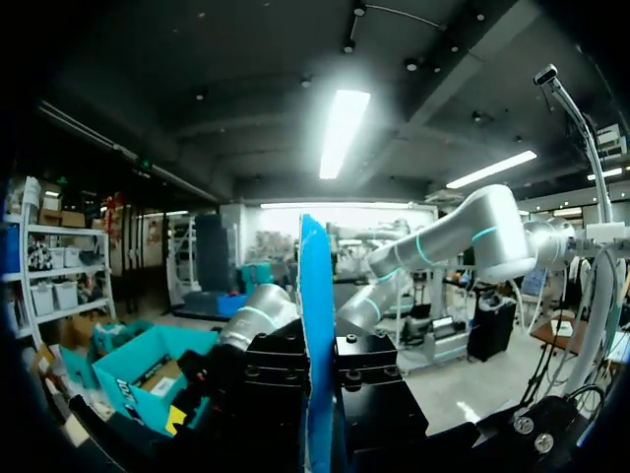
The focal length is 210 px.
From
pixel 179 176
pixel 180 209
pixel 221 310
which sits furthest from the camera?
pixel 180 209

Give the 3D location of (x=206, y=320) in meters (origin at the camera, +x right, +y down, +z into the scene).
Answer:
(-0.886, 0.604, 1.346)

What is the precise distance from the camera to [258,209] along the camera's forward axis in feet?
15.639

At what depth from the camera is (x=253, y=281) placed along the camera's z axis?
2069 millimetres

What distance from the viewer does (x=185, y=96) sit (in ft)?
5.476

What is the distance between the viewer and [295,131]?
2.797 m

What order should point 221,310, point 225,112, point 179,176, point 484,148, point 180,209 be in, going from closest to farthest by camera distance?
point 221,310 → point 225,112 → point 484,148 → point 179,176 → point 180,209

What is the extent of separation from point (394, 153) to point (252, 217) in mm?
3419

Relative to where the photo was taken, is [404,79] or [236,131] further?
[236,131]

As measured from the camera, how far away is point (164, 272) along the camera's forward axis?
3403 mm

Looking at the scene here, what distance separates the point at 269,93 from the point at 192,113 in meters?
1.155

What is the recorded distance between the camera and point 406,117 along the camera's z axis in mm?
2109

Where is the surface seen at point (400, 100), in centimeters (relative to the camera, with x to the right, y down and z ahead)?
(94.4, -170.1, 193.7)

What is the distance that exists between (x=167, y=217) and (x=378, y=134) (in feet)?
14.306

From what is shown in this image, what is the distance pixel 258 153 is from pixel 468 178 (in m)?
3.910

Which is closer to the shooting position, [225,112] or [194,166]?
[225,112]

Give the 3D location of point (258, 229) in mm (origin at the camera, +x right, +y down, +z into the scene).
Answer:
(-1479, -307, 4743)

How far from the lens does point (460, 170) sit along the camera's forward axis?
3.546 metres

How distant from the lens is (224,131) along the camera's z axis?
8.725 ft

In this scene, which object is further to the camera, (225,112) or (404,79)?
(225,112)

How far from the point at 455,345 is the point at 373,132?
289.8cm

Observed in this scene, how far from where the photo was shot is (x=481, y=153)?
8.707 feet

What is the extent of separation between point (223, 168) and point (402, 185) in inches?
161.73
